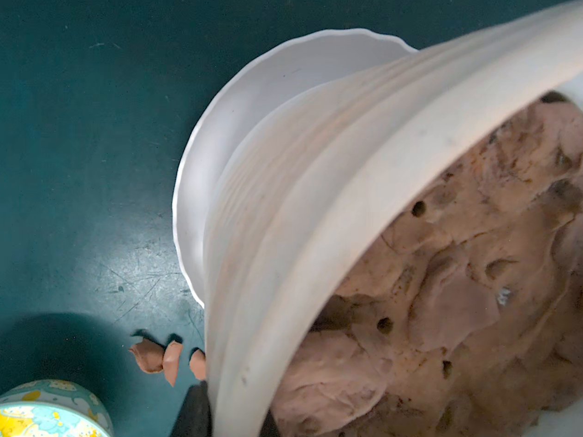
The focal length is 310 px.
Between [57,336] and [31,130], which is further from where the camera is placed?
[57,336]

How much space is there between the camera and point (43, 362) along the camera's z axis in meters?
0.212

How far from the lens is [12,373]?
207mm

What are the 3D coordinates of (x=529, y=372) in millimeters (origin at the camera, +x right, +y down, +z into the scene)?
(107, 67, 166)

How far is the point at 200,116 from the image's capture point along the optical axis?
0.198 meters

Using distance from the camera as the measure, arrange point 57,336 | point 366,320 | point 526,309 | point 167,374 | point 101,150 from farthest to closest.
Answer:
point 167,374 > point 57,336 > point 101,150 > point 526,309 > point 366,320

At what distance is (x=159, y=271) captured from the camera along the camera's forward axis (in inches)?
8.63

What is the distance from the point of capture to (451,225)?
139 millimetres

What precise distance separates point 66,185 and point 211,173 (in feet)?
0.322

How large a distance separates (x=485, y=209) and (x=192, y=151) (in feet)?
0.503

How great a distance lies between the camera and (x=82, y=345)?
218mm

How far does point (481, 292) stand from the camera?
0.481ft

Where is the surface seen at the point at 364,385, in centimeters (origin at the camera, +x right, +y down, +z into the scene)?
(2.7, 6.2, 12.8)

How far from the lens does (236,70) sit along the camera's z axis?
0.646ft

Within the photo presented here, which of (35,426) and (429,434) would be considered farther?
(35,426)

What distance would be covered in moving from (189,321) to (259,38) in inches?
7.77

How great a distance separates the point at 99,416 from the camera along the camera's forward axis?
20.1 centimetres

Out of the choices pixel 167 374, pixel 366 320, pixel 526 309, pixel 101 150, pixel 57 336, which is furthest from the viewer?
pixel 167 374

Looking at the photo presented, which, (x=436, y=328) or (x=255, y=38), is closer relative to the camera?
(x=436, y=328)

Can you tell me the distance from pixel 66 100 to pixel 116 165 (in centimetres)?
4.6

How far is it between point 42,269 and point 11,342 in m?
0.069

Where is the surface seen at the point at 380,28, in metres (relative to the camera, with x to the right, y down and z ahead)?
(0.054, -0.113, 0.218)
